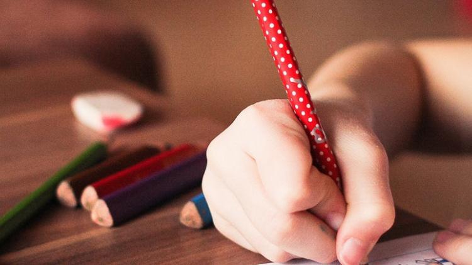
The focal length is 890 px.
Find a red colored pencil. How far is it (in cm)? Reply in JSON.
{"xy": [134, 174], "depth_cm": 31.9}
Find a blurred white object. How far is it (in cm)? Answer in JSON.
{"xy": [106, 110], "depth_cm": 40.4}
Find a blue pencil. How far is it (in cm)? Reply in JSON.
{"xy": [196, 213], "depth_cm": 29.1}
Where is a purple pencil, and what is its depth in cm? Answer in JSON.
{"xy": [149, 192], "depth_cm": 30.8}
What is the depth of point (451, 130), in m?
0.384
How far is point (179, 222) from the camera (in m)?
0.300
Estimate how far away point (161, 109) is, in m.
0.423
